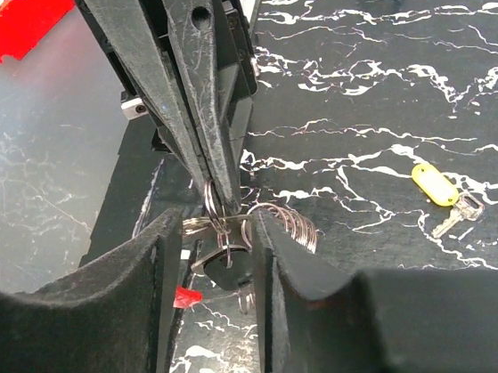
**Question:** Measured only along the gripper's pointing direction, how far away from the fingertips is the yellow tag? Tell me briefly.
**Answer:** To be level with the yellow tag, the gripper must still advance 136 millimeters.

**Question:** Identify whether the yellow tag is left or right of the gripper in the image. Tell me briefly.
**Answer:** Aligning the TCP with the yellow tag requires a shift to the right.

